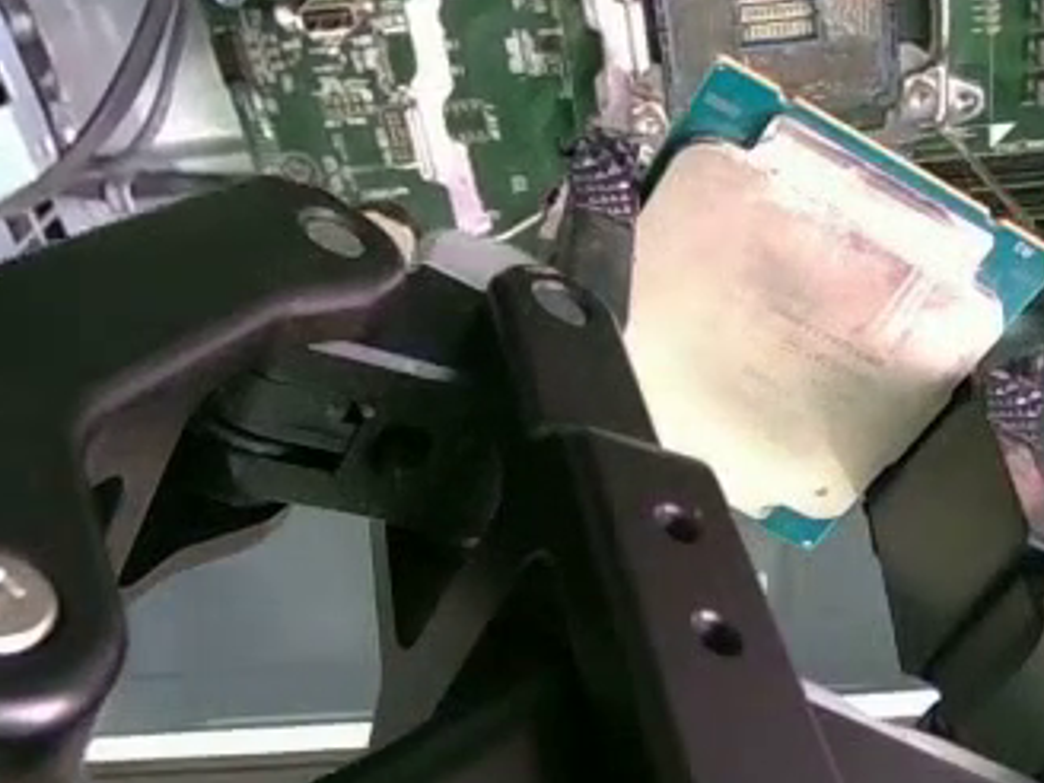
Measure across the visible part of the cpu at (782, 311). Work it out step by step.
True size ~ 4.1 cm
Edges: (638, 227), (943, 406)
Size in pixels = sqrt((943 - 638)**2 + (406 - 227)**2) = 354 px
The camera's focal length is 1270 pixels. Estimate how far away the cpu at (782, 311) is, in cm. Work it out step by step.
Distance from the camera = focal length * true size / size in pixels = 1270 * 4.1 / 354 = 14.7 cm
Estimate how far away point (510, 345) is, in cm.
10.3
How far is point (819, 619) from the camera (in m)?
0.266
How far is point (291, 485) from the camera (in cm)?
10.2
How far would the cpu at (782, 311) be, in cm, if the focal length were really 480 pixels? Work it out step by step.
Distance from the camera = focal length * true size / size in pixels = 480 * 4.1 / 354 = 5.6 cm
